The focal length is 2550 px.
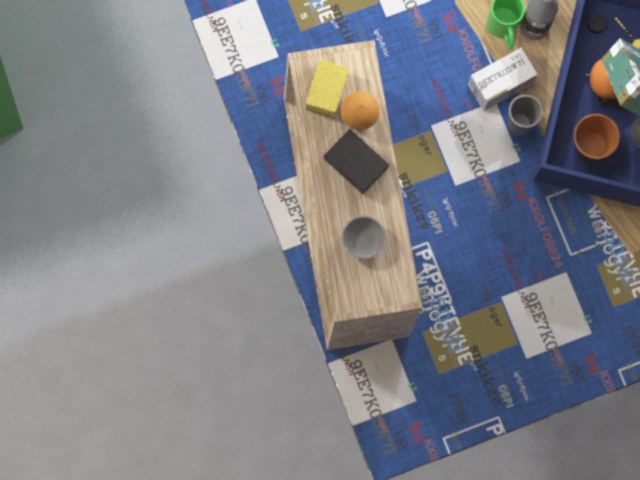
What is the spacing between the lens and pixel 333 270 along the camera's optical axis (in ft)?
15.228

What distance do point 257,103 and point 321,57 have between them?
1.144 ft

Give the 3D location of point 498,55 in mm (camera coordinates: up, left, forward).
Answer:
(367, -355, 5076)

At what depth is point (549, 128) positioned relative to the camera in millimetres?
4938

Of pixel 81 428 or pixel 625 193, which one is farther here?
pixel 81 428

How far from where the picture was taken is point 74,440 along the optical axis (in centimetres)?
570.9

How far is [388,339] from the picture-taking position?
16.225 ft

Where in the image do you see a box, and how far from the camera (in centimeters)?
(356, 161), 464.9 centimeters

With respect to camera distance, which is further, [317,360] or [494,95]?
[317,360]

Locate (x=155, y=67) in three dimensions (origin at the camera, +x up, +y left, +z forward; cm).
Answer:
(39.8, 38.0, 588.7)

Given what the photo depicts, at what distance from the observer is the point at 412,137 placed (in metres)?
5.036

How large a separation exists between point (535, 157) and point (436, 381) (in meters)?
0.490

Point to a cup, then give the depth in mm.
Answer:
[524,114], 5048 mm

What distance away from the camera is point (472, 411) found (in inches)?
194.20

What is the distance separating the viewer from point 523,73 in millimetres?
4996

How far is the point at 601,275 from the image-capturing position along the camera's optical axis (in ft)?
16.389

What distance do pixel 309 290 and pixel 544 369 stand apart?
482 mm

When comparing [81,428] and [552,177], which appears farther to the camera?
[81,428]

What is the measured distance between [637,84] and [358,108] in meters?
0.549
